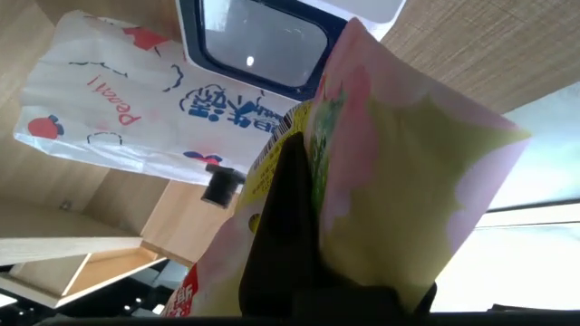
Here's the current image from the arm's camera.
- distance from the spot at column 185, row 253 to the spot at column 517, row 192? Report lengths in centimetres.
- 187.8 centimetres
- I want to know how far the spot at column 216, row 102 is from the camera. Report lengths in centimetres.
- 28.3 centimetres
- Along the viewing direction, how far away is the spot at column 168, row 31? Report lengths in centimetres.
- 29.1 centimetres
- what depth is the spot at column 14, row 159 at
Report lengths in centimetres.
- 42.3 centimetres
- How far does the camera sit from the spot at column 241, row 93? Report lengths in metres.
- 0.294 metres
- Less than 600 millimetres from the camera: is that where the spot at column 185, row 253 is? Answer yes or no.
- no
